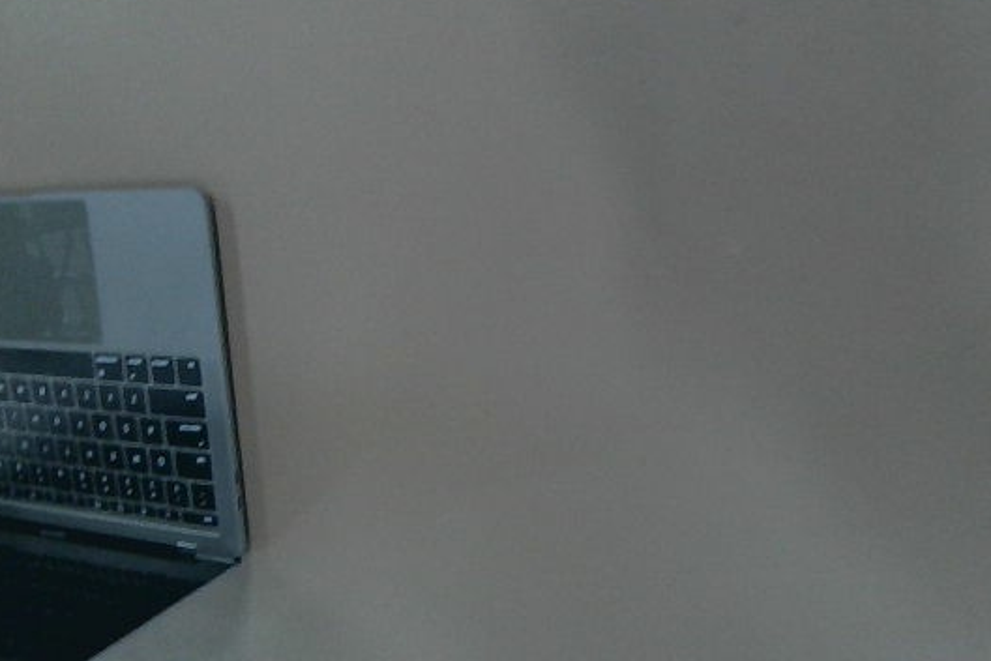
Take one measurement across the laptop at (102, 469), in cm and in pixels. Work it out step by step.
Real size: about 24.6 cm
Edges: (102, 191), (102, 648)
Size in pixels = 648 - 191 = 457 px
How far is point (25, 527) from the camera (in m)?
0.557
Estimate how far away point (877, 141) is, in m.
0.339
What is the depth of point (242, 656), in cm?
52.0
